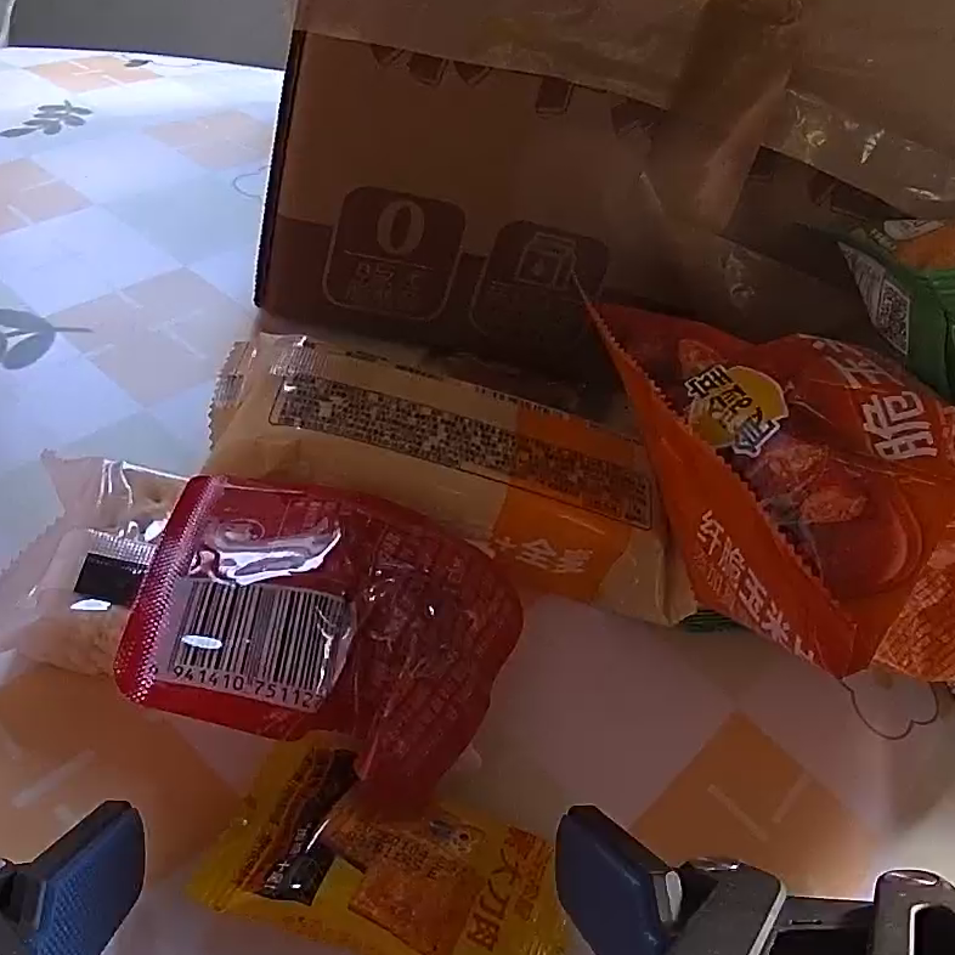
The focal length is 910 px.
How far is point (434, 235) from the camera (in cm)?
24.4
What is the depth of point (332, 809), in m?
0.170
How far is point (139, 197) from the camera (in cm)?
31.1
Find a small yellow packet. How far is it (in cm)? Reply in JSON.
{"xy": [444, 898], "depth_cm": 16.4}
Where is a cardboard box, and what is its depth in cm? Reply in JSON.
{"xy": [612, 37], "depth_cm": 19.1}
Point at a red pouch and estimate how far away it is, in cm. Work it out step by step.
Location: (289, 612)
Edge pixels: (155, 556), (488, 698)
Size in pixels = sqrt((488 - 155)^2 + (698 - 556)^2) = 362 px
True size: about 7.1 cm
Depth = focal length * true size / size in pixels = 910 * 7.1 / 362 = 17.8 cm
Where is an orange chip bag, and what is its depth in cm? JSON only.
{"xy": [842, 514], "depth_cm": 16.6}
